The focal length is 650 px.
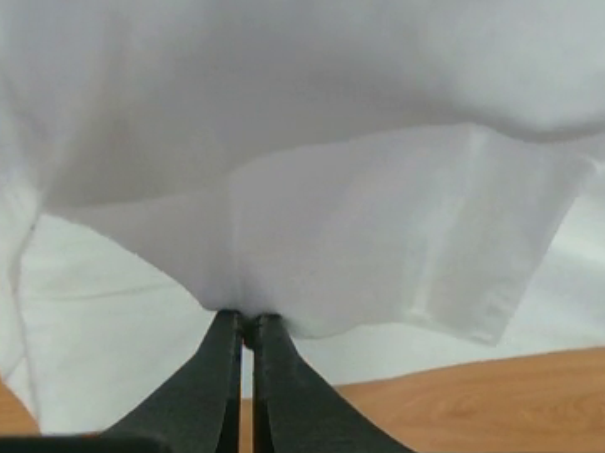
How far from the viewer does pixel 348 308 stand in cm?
28.6

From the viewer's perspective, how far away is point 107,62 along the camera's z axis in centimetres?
22.5

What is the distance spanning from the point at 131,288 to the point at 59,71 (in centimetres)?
9.9

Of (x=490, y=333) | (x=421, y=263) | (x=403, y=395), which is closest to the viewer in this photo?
(x=421, y=263)

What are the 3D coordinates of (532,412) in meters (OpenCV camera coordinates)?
(0.120, 0.097, 0.349)

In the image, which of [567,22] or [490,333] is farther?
[490,333]

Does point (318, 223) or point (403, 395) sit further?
point (403, 395)

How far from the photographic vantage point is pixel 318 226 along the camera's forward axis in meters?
0.262

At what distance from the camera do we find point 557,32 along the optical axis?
23.7 centimetres

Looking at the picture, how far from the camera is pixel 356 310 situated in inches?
11.33

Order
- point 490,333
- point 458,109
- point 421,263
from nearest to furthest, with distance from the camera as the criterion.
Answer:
point 458,109 → point 421,263 → point 490,333

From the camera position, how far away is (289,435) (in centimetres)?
7.5

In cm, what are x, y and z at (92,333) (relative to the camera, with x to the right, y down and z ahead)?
(-9.5, 4.9, 29.0)

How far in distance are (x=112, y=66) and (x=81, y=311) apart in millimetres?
115

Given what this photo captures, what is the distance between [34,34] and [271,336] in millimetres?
157

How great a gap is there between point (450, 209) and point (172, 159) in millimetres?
113

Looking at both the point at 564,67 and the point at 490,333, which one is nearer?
the point at 564,67

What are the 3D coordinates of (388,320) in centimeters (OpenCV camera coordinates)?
(3.8, 4.2, 29.7)

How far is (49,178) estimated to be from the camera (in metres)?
0.246

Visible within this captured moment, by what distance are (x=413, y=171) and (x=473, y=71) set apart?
0.143 feet

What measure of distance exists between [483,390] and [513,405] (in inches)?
0.88

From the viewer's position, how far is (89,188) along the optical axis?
0.250 metres

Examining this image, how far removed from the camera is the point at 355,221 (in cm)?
26.5
